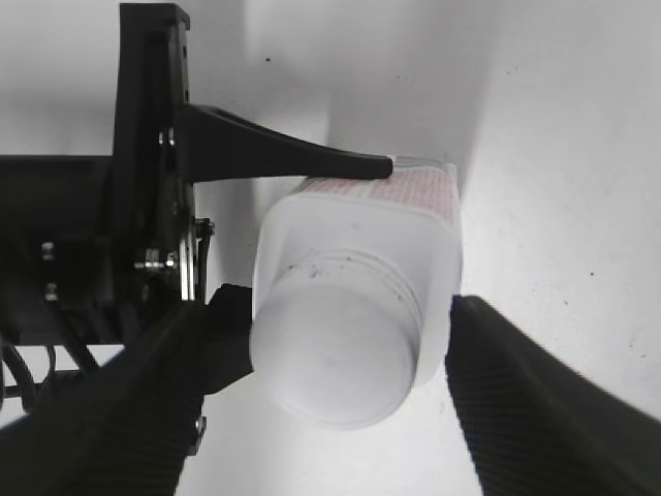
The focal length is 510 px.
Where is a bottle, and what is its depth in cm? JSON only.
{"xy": [358, 262], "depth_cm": 10.7}
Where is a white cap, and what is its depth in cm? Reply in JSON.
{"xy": [336, 335], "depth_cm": 9.9}
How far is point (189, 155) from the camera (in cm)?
14.3
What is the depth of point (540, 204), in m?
0.209
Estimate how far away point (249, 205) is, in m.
0.229
